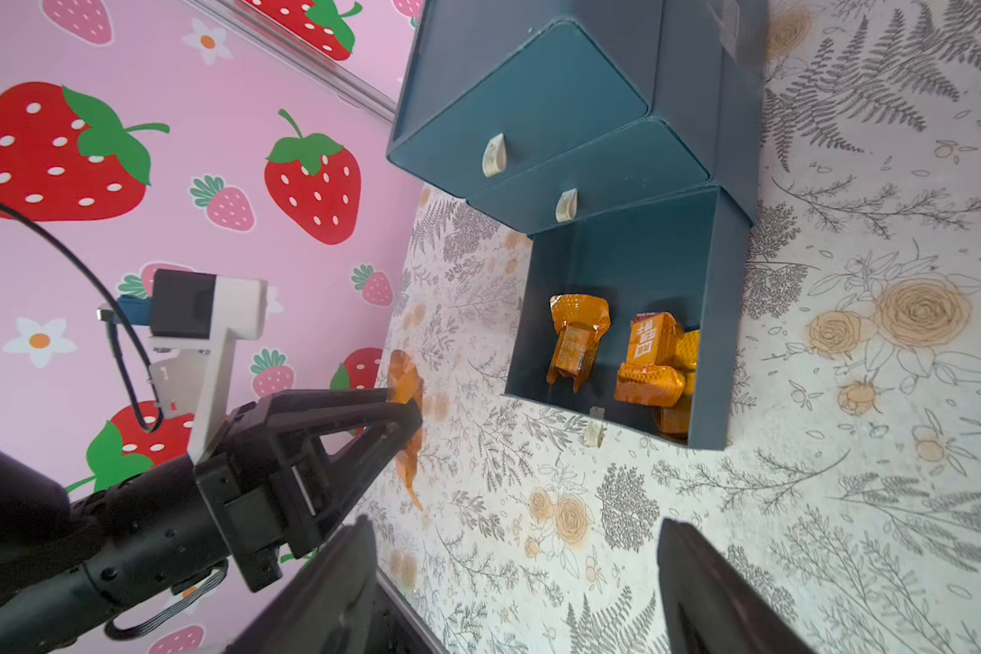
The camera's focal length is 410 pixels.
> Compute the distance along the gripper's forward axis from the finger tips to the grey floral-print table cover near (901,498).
10.0 centimeters
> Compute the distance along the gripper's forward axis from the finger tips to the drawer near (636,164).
21.8 centimeters
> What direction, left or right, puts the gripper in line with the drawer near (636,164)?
Right
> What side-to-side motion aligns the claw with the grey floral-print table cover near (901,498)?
21.2 centimeters right
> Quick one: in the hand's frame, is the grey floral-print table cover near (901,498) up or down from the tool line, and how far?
9.6 centimeters down
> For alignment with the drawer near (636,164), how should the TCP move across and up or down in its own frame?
7.9 centimeters right / 5.1 centimeters up
